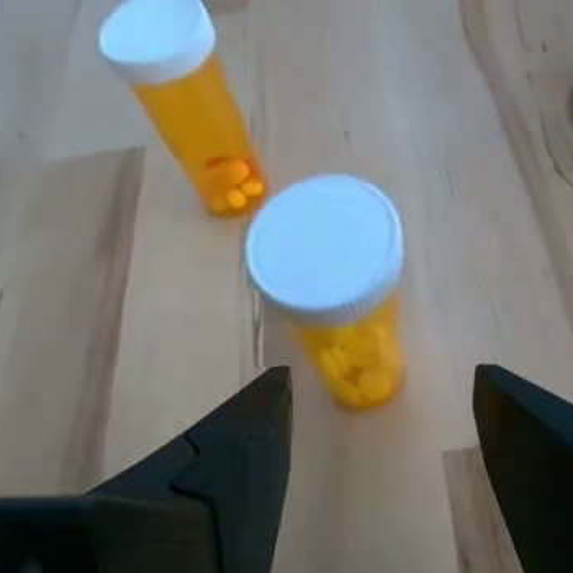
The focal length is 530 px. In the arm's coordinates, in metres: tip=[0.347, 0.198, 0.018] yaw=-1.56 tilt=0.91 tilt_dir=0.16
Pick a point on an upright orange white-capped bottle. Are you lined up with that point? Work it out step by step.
Upright orange white-capped bottle: at (331, 287)
Spot straight below the gripper: (391, 385)
Error right in the picture ≈ -0.005 m
Error up in the picture ≈ 0.004 m
Picture right, in the arm's axes = (cos(yaw), sin(yaw)) = (cos(-1.56), sin(-1.56)) = (0.011, -1.000)
Picture up, in the arm's axes = (-sin(yaw), cos(yaw)) = (1.000, 0.011)
Move = error right · picture right + error up · picture up = -0.005 · (0.011, -1.000) + 0.004 · (1.000, 0.011) = (0.004, 0.005) m
Goal = tip + move = (0.347, 0.198) + (0.004, 0.005) = (0.351, 0.203) m
Length of the move = √(0.004² + 0.005²) = 0.006 m
Lined up (within 0.02 m)? 0.006 < 0.02, so yes
